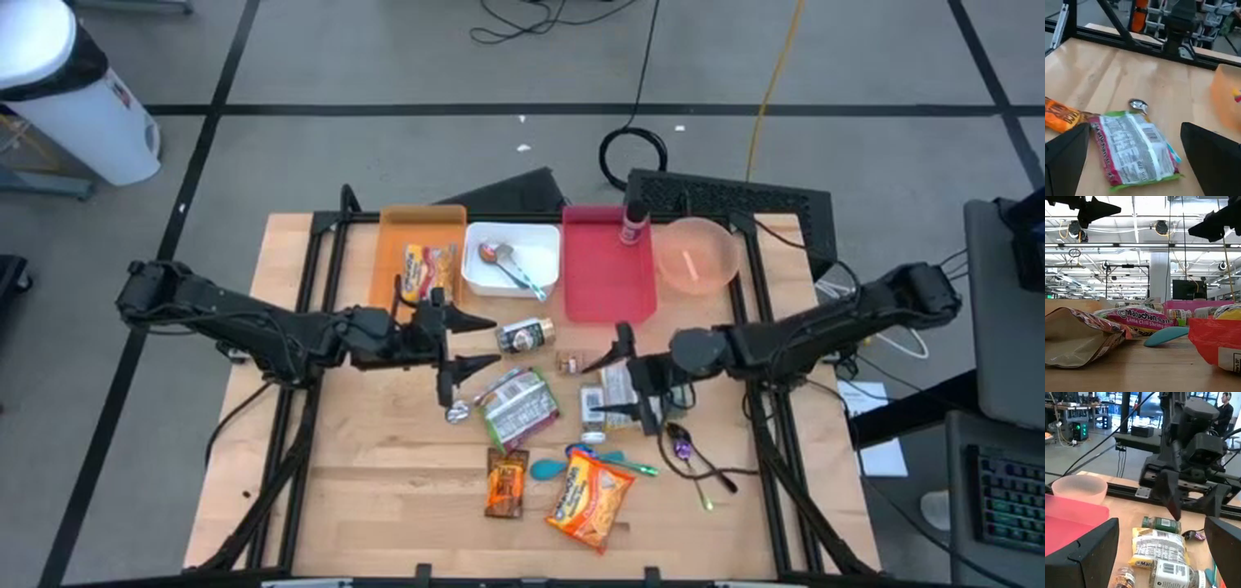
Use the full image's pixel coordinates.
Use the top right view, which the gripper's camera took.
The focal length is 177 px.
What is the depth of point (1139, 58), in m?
0.582
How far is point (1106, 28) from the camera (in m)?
0.720
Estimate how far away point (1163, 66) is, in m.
0.561
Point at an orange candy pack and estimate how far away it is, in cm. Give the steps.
Position in the image: (1053, 115)
Edge pixels: (1054, 130), (1063, 104)
Size in pixels = √((1063 − 1054)² + (130 − 104)²) = 28 px
Physical size ≈ 5.2 cm
Depth = focal length × physical size ÷ size in pixels = 177 × 5.2 ÷ 28 = 32.9 cm
